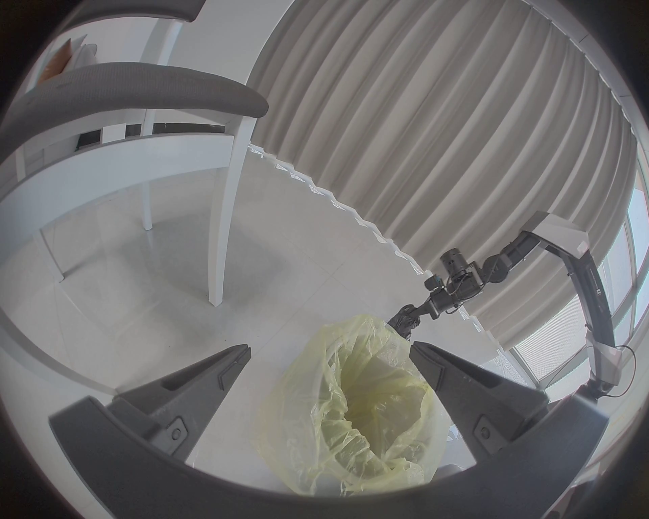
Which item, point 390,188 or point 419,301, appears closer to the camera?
point 419,301

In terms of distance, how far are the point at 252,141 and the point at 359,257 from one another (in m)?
1.53

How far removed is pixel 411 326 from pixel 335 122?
1415 millimetres

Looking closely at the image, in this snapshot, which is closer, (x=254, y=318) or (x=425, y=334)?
(x=254, y=318)

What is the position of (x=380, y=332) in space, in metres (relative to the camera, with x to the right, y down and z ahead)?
(0.094, 0.122, 0.277)

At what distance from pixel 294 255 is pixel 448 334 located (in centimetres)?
92.6

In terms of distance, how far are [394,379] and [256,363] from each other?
0.994ft

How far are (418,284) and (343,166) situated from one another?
995 millimetres

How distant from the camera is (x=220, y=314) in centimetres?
39.4

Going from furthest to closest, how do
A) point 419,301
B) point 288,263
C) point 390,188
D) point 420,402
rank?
point 390,188 → point 419,301 → point 288,263 → point 420,402

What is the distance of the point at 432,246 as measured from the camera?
3.644ft

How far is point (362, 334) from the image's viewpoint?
254 millimetres

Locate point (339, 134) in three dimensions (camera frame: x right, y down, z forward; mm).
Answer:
(104, -912, 1095)

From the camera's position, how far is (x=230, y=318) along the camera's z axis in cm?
40.0

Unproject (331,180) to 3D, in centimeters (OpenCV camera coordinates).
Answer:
(4.7, -62.2, 128.7)

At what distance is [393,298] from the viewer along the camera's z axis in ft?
2.61

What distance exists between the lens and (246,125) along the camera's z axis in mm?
165

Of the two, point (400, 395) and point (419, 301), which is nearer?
point (400, 395)

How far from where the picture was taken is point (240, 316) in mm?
418

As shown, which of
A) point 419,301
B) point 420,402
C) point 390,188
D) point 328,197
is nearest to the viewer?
point 420,402

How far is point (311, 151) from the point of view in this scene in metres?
1.25

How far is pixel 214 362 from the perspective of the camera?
2.55 inches

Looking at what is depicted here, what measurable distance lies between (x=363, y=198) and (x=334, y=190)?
0.24m
